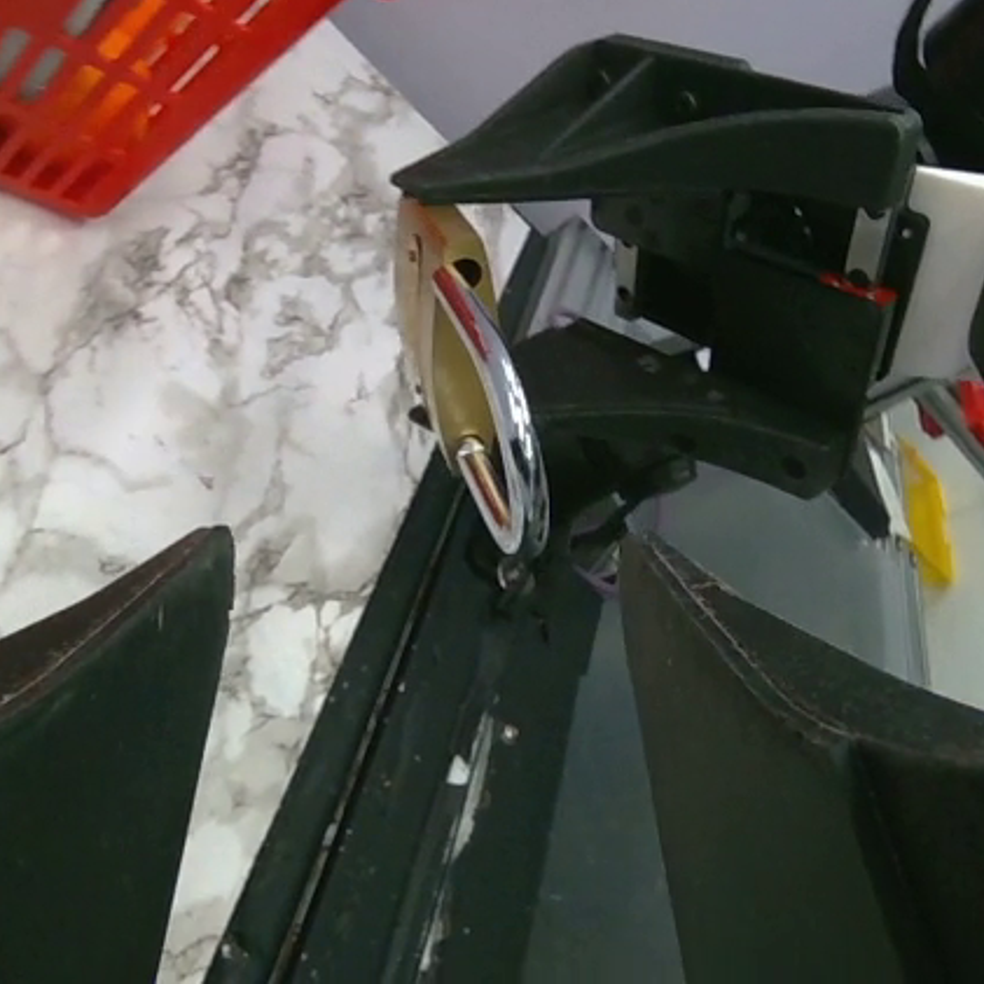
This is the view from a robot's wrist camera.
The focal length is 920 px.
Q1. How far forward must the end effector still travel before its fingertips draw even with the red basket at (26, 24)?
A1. About 27.1 cm.

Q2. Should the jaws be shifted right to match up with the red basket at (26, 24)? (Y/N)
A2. N.

